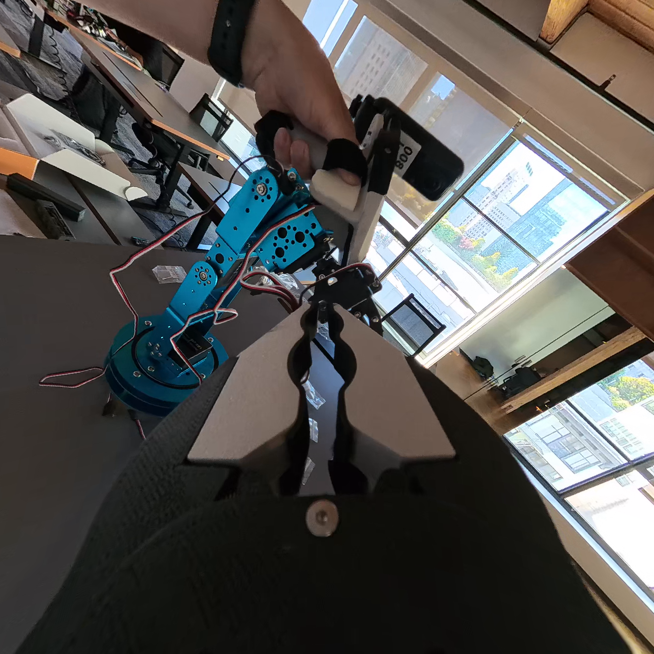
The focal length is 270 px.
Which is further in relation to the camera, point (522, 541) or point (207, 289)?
point (207, 289)

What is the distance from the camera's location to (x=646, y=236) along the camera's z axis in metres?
2.301

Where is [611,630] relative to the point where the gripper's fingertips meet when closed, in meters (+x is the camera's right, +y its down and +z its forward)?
(0.044, 0.059, -0.112)

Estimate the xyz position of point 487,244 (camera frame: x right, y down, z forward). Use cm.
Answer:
(183.5, -94.0, 313.6)

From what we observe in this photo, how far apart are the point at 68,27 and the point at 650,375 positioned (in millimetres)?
6166

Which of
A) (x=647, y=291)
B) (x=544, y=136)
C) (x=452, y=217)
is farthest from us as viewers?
(x=452, y=217)

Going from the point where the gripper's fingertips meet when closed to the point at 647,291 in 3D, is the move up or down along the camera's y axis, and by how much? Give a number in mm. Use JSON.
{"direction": "up", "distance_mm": 291}

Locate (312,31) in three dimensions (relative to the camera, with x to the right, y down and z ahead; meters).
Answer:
(-0.183, -3.748, 3.477)

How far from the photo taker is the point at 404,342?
2596mm

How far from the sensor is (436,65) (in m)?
2.994

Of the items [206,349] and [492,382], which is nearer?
[206,349]

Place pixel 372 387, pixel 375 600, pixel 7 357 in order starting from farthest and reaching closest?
1. pixel 7 357
2. pixel 372 387
3. pixel 375 600

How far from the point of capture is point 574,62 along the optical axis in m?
2.357

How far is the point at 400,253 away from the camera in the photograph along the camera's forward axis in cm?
355.9

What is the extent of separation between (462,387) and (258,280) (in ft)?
9.712

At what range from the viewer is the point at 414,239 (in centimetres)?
344.0

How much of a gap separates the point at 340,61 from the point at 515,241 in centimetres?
310.8

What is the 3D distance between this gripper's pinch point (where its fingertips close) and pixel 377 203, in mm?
110

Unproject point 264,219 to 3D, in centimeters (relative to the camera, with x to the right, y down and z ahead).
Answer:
(-4.6, -7.9, 20.2)

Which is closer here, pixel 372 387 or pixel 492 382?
pixel 372 387

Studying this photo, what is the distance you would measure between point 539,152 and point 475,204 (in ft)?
2.199

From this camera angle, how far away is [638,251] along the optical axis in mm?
2201

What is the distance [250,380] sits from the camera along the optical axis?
0.086m

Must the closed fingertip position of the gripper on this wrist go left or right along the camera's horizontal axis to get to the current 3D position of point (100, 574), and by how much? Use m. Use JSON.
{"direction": "left", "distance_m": 0.037}

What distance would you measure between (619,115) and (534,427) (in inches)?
122.13

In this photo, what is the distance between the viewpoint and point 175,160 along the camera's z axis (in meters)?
2.350

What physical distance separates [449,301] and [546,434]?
189.1cm
